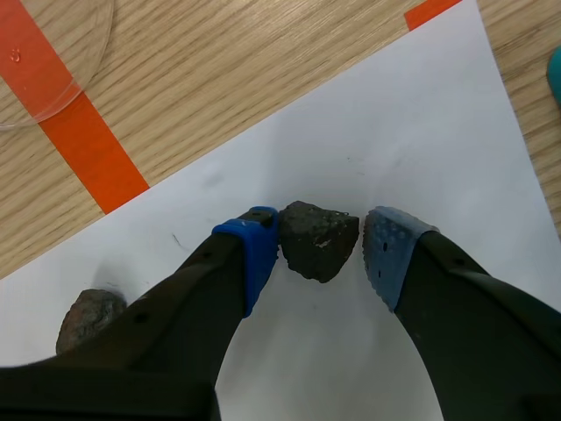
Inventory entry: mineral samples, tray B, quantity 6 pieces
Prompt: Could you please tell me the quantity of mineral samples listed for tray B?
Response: The listed quantity is 6 pieces.

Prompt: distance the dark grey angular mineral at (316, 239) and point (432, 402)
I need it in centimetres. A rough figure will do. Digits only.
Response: 9

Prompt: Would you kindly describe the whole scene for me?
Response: A gripper with blue-tipped fingers has a small dark stone between its tips, above a white sheet on a light wood-grain surface. Another dark, rounder stone lies to the left. Strips of orange tape, part of a clear round object and a bit of something teal are visible around the edges.

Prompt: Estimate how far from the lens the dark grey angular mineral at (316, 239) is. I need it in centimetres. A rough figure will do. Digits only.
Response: 12

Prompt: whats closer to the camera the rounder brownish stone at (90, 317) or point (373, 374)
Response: rounder brownish stone at (90, 317)

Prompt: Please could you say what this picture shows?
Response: It shows a gripper with blue fingertips at a small dark stone, with a second stone nearby on a light wood-grain tabletop.

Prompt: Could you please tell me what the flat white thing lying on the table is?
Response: A sheet of paper

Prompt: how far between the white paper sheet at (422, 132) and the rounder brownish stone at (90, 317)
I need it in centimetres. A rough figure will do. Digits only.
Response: 13

